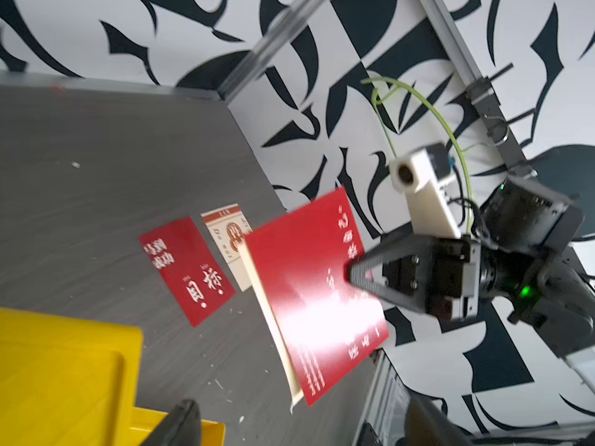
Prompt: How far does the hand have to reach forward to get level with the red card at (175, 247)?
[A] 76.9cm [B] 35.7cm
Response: [B] 35.7cm

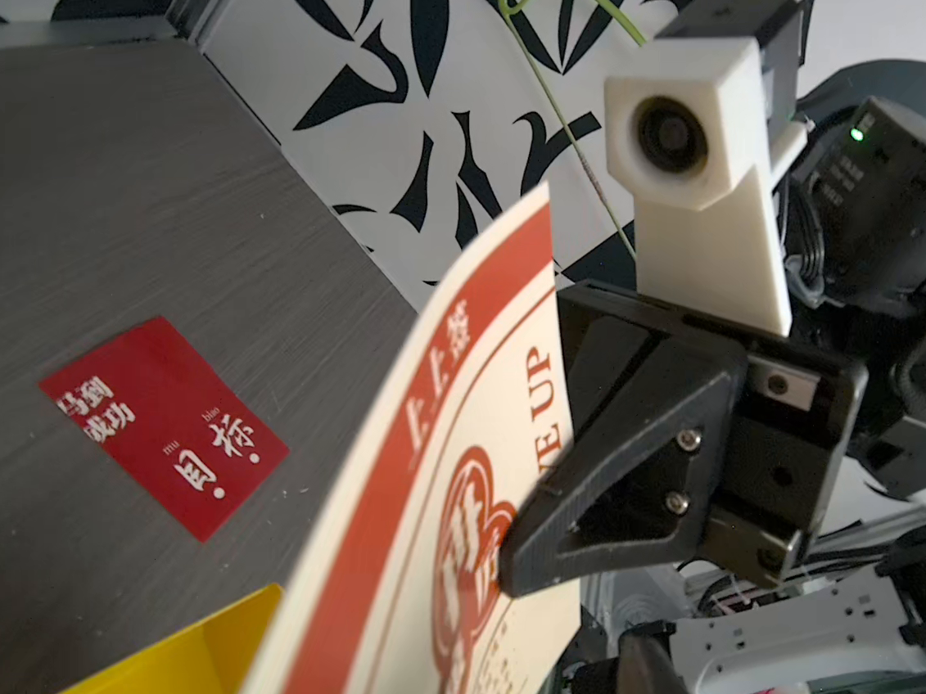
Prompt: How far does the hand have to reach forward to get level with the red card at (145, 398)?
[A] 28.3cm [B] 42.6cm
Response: [A] 28.3cm

